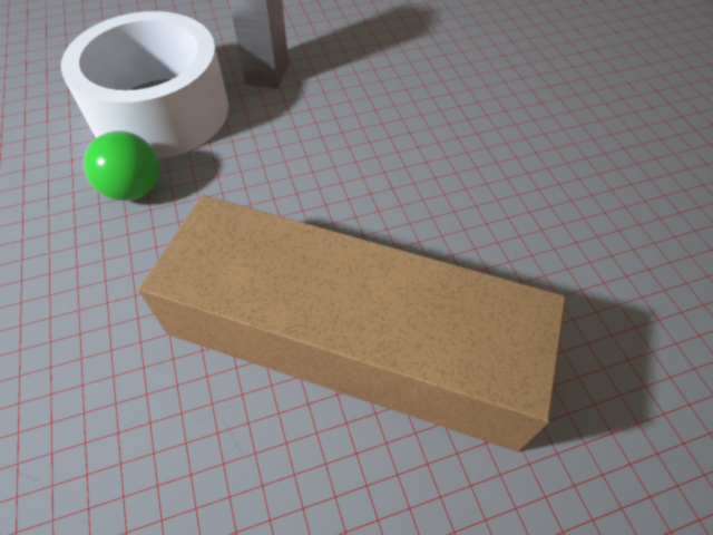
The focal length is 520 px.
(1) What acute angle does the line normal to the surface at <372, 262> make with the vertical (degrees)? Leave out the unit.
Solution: 0
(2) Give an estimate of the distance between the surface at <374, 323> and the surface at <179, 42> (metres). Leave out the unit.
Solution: 0.27
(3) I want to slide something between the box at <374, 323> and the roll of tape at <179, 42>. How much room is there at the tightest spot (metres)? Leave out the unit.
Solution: 0.09
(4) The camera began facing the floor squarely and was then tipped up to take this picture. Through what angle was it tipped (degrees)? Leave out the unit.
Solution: 33
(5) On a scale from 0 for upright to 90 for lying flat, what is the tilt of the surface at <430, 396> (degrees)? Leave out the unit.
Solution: 0
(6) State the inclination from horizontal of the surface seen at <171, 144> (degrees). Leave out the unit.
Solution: 90
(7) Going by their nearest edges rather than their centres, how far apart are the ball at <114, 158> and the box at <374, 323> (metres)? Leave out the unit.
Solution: 0.06
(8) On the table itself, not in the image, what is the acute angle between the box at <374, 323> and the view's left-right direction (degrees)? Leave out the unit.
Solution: 19
